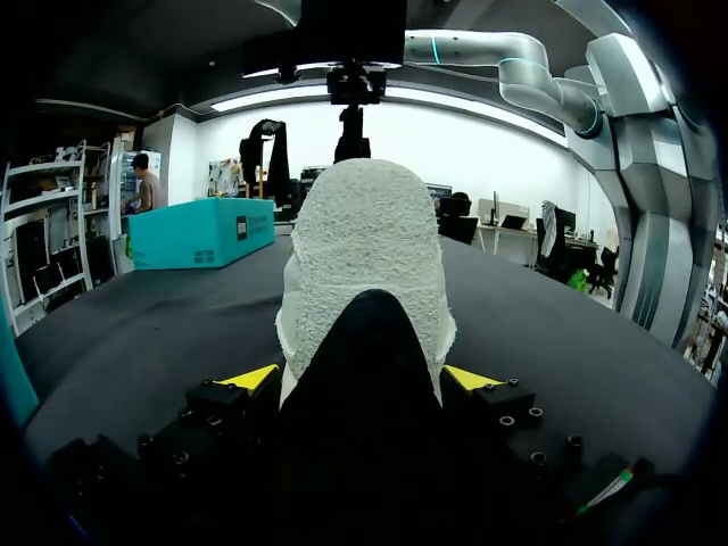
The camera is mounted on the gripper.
The range from the camera to the point at (x=344, y=187) is 95 millimeters.
Ranking the point at (x=340, y=209) and the point at (x=246, y=114) by depth, the farther comes out as the point at (x=246, y=114).
In this image, the depth of the point at (x=481, y=105) is roughly 2310 millimeters.
The point at (x=395, y=228) and the point at (x=481, y=105) sit about 3585 millimeters from each other.
Between the point at (x=338, y=114) and the point at (x=340, y=209), the distance is 3473 millimeters.
Looking through the camera, the point at (x=338, y=114) is about 2735 millimeters away.
The 3D distance between the point at (x=344, y=187) and the point at (x=246, y=114) comes to 3935 millimeters.
The range from the camera to the point at (x=299, y=312) is 93 millimeters.
